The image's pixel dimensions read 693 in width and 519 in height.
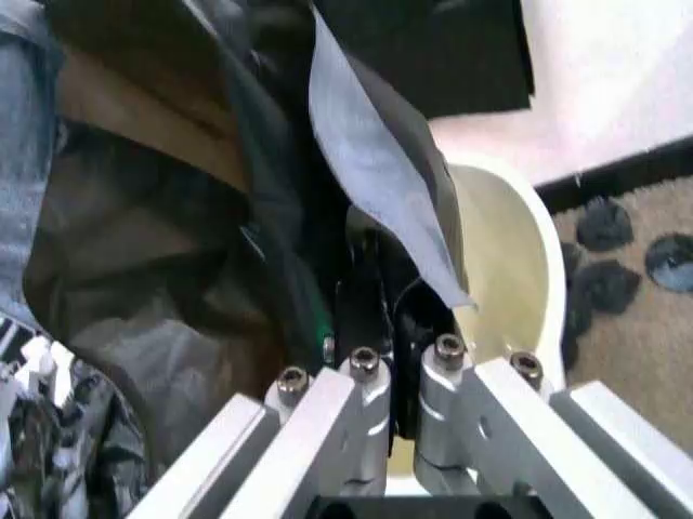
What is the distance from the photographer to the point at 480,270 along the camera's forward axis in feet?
1.41

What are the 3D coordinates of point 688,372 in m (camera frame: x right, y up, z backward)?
(0.392, -0.097, -0.391)

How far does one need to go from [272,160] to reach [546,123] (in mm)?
483

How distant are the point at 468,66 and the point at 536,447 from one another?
1.352 feet

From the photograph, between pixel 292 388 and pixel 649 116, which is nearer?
pixel 292 388

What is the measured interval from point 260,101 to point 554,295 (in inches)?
8.81

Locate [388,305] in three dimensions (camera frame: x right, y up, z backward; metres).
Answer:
(0.015, -0.011, -0.111)

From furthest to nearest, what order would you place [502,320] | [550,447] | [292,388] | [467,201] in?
[502,320] → [467,201] → [292,388] → [550,447]

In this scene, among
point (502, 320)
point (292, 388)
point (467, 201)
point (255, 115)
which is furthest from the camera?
point (502, 320)

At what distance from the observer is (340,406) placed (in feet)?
0.24

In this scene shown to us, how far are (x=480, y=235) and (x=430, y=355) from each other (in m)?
0.33

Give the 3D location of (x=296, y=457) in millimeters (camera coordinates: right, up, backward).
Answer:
(-8, -27, -64)

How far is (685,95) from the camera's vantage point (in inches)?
16.43

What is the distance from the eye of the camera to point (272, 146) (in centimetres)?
12.0

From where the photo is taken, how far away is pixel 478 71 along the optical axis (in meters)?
0.41

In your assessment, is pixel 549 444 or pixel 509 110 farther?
pixel 509 110

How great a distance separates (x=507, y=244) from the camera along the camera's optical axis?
1.187ft

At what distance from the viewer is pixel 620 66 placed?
412 millimetres

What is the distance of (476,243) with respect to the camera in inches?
15.88

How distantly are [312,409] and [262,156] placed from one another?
71 millimetres

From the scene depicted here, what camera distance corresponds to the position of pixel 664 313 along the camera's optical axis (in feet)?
1.40

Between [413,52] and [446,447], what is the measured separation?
15.82 inches

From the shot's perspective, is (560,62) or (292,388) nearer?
(292,388)
